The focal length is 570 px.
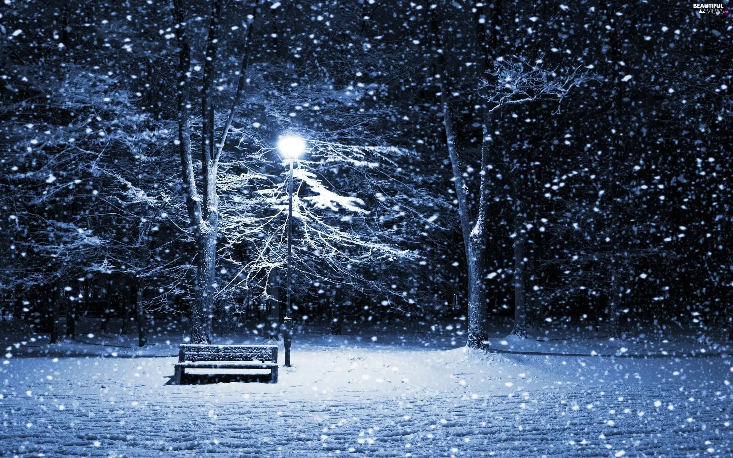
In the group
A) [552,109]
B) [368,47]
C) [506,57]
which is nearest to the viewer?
[506,57]

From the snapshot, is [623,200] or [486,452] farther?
[623,200]

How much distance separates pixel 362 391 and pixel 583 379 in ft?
16.4

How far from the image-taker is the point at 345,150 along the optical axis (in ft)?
59.9

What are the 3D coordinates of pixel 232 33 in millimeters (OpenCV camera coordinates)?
(-4143, -6029, 17656)

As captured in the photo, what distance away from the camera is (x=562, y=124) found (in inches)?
912

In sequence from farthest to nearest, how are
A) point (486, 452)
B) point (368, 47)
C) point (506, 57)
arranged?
point (368, 47)
point (506, 57)
point (486, 452)

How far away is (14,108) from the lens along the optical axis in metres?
16.8

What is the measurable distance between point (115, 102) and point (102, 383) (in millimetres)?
8634

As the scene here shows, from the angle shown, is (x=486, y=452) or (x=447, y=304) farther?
(x=447, y=304)

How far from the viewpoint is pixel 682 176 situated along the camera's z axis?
89.0 feet

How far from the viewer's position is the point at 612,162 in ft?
73.1

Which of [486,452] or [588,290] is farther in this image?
[588,290]

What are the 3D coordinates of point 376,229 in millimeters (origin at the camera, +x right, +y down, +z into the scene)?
(351, 21, 20594)

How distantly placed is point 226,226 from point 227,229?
76 centimetres

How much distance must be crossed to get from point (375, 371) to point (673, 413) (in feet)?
21.8

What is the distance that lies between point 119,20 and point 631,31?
60.1 feet

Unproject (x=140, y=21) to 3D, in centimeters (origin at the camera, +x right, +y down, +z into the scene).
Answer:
(-625, -575, 1584)

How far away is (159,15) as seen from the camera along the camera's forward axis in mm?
15734

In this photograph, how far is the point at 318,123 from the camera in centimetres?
1956

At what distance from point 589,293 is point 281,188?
1500 centimetres

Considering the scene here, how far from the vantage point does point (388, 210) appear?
20.7 m

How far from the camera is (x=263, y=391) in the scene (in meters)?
10.6
